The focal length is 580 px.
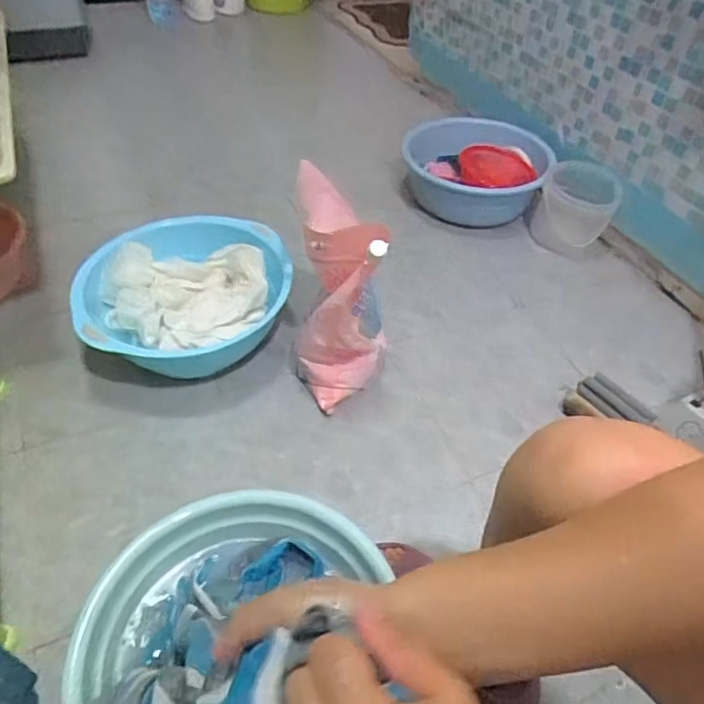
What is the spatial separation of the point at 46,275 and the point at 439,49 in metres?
1.377

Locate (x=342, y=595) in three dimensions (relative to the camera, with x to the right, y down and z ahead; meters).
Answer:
(-0.005, 0.122, 0.290)

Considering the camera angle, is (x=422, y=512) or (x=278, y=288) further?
(x=278, y=288)

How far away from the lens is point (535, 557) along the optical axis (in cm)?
28.7

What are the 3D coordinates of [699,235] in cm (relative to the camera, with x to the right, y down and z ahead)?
(66.4, -22.2, 110.3)

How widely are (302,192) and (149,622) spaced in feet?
1.988

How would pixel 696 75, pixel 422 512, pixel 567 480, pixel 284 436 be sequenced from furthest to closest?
pixel 696 75
pixel 284 436
pixel 422 512
pixel 567 480

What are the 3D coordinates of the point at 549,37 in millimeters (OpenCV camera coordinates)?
(476, -760, 1395)

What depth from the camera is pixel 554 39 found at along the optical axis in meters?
1.389

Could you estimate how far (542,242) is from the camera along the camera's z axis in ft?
4.358

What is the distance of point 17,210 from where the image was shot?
1.159 meters

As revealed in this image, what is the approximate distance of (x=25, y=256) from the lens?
45.14 inches

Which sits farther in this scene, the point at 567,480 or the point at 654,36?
the point at 654,36

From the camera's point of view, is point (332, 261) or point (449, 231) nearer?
point (332, 261)

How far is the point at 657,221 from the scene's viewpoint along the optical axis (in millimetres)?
1183

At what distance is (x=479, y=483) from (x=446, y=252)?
623 millimetres

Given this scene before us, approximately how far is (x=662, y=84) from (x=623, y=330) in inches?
18.69

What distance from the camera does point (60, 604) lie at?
2.397 feet

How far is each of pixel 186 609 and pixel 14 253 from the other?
33.02 inches

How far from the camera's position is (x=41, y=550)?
30.64 inches

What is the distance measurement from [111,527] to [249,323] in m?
0.370

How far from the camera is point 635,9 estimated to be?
1.105m

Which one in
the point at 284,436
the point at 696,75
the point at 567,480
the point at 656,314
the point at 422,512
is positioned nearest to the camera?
the point at 567,480
